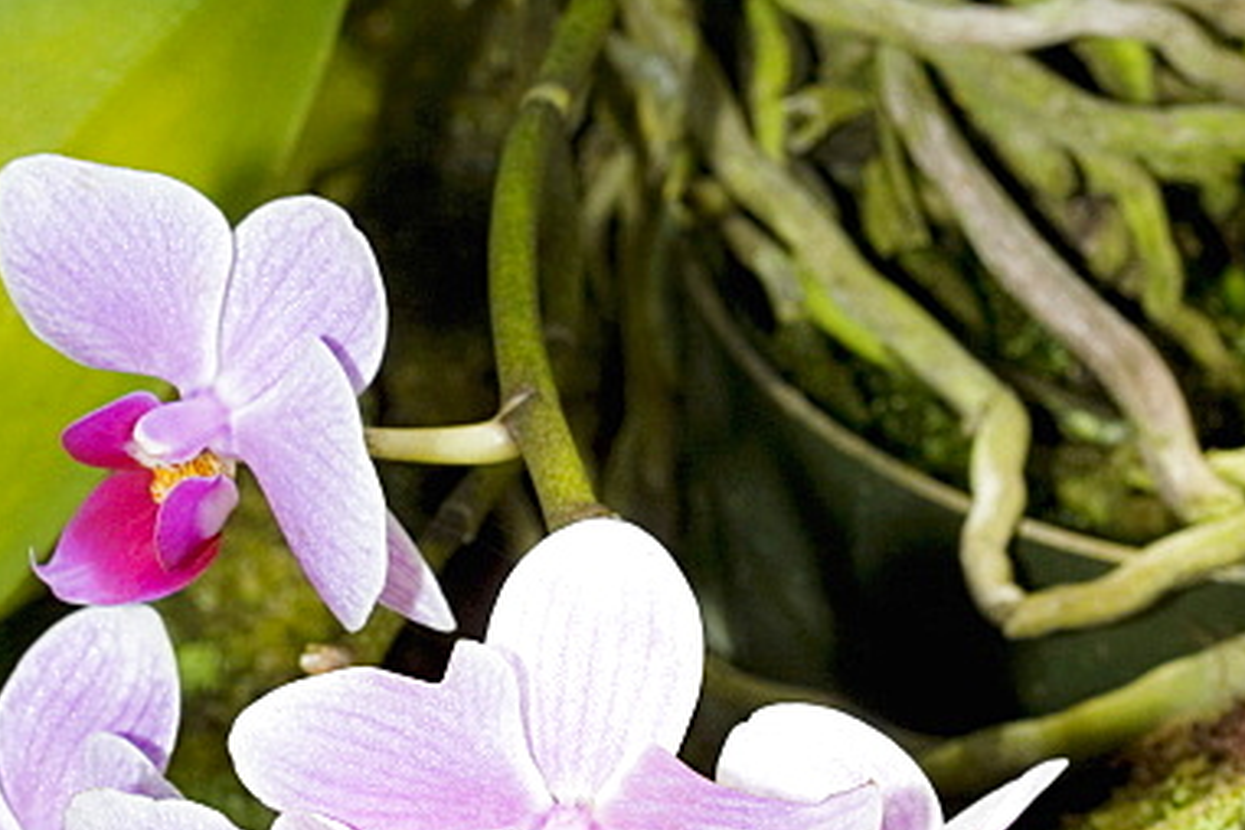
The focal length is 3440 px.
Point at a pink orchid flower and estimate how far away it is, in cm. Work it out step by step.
Location: (540, 776)
Edge pixels: (233, 736), (874, 821)
Size in the image = sqrt((874 - 233)^2 + (821 - 736)^2) = 647 px
Actual size: about 5.8 cm
Depth = focal length * actual size / size in the image = 3440 * 5.8 / 647 = 30.8 cm
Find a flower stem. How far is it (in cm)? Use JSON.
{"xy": [557, 129], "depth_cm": 39.2}
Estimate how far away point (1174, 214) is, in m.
0.45
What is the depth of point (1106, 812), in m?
0.39
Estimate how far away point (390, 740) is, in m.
0.31
